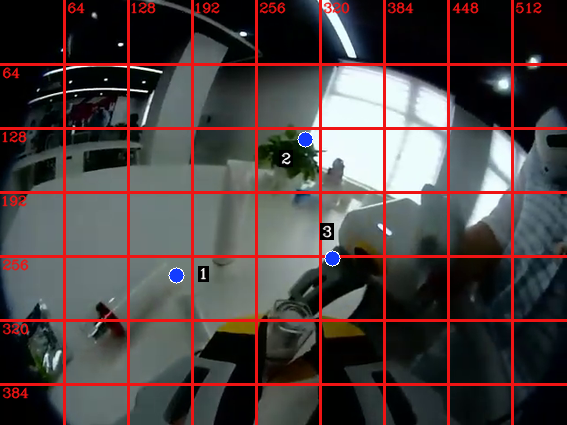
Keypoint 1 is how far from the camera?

about 25.8 cm

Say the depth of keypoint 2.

about 103.7 cm

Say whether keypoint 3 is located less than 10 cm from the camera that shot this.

no

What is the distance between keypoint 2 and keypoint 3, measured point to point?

about 99.1 cm

